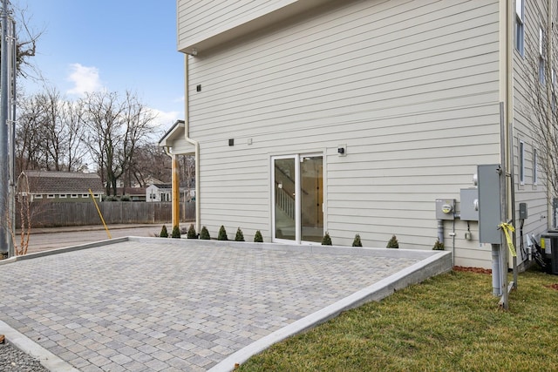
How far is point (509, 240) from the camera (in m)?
4.027
